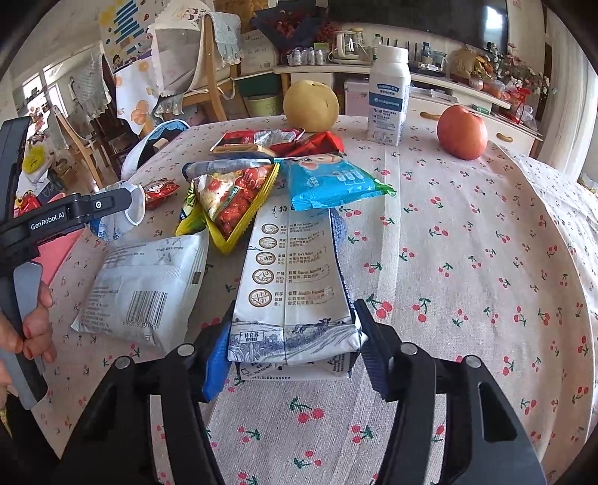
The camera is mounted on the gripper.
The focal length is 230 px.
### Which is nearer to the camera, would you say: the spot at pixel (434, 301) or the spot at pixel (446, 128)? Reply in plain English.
The spot at pixel (434, 301) is closer to the camera.

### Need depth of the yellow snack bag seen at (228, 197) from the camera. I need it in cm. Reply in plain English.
Roughly 17.1cm from the viewpoint.

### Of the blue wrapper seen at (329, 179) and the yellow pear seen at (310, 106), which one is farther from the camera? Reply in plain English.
That's the yellow pear.

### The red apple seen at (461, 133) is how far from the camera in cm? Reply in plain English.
I'd say 21.5cm.

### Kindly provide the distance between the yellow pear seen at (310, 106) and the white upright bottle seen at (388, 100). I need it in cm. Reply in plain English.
Straight line: 10.4cm.

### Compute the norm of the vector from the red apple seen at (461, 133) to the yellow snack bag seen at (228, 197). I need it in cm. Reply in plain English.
That's roughly 28.8cm.

